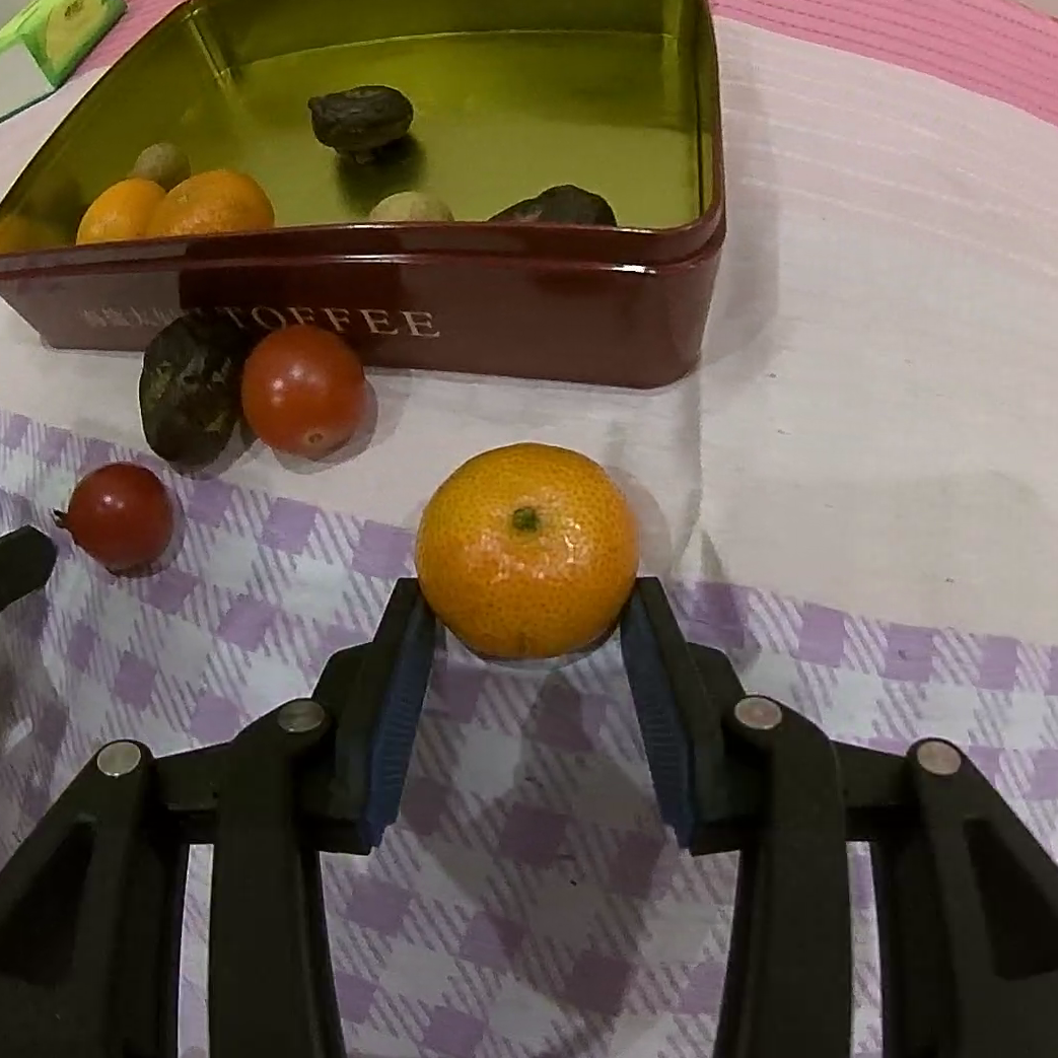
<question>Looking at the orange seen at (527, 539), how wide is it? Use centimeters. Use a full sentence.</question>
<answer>For the orange seen at (527, 539), the width is 4.1 cm.</answer>
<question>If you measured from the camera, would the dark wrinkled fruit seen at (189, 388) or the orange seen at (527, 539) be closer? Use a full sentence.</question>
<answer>Out of the dark wrinkled fruit seen at (189, 388) and the orange seen at (527, 539), closest to the camera is the orange.</answer>
